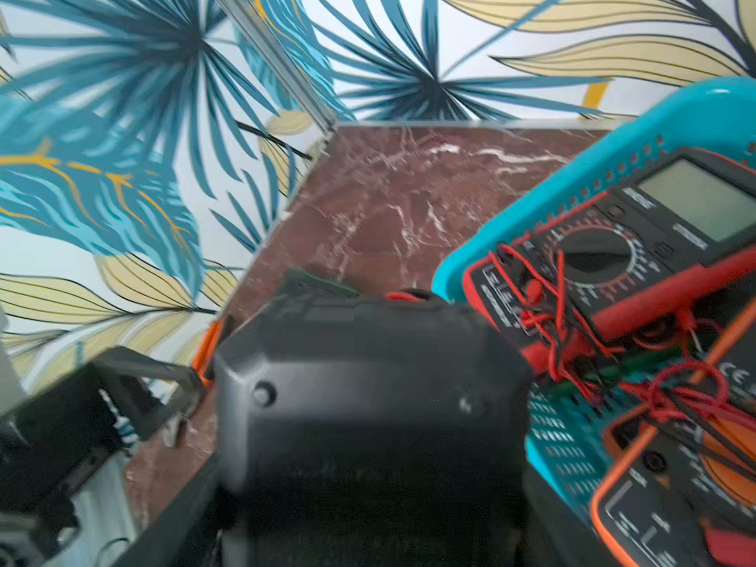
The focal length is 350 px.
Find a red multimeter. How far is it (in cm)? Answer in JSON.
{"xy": [697, 220], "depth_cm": 21.7}
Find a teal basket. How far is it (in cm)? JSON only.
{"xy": [735, 113], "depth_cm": 25.2}
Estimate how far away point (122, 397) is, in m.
0.243
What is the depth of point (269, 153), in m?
0.732
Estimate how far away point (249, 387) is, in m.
0.069
